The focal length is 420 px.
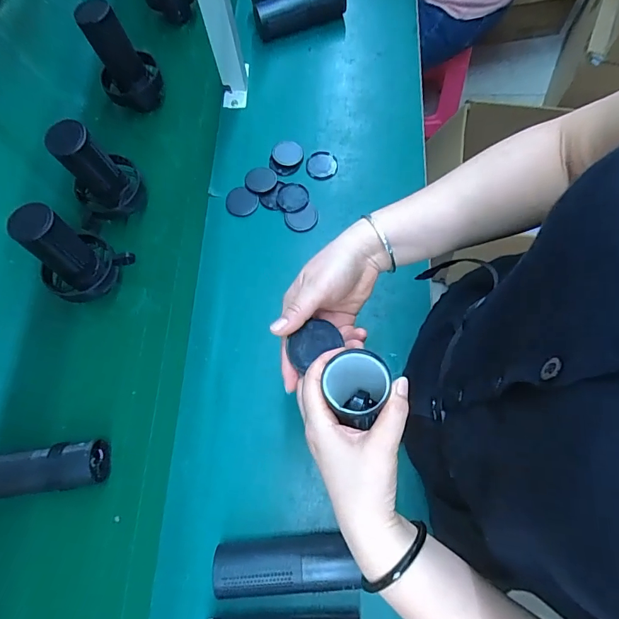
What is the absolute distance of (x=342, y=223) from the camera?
642 millimetres

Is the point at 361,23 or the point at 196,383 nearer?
the point at 196,383

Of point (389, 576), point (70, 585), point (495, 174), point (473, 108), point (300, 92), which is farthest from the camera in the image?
point (473, 108)

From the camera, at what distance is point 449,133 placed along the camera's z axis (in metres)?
1.144

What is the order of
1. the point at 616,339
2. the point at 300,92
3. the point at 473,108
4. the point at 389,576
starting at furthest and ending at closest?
the point at 473,108 → the point at 300,92 → the point at 389,576 → the point at 616,339

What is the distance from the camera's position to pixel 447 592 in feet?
0.919

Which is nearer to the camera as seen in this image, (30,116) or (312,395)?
(312,395)

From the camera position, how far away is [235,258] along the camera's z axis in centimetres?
62.5

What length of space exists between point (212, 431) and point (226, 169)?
43.8 centimetres

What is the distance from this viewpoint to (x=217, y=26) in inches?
24.96

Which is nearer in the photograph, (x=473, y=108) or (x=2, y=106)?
(x=2, y=106)

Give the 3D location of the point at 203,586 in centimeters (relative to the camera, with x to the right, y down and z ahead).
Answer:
(-12.4, 32.3, 48.9)

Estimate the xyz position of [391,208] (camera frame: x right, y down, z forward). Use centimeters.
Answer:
(7.4, -9.1, 37.9)

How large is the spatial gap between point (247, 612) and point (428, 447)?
294 millimetres

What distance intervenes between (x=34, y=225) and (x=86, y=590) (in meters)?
0.437

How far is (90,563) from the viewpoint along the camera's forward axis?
0.513 m

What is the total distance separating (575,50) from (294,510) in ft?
6.110

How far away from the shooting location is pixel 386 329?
586 millimetres

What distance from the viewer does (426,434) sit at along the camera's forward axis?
390mm

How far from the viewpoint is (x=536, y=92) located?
164.9 cm

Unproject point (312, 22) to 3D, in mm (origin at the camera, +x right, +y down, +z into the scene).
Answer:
(5, -511, 746)

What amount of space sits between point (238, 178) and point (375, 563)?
0.618 metres

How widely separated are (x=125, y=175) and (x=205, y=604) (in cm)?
57.5
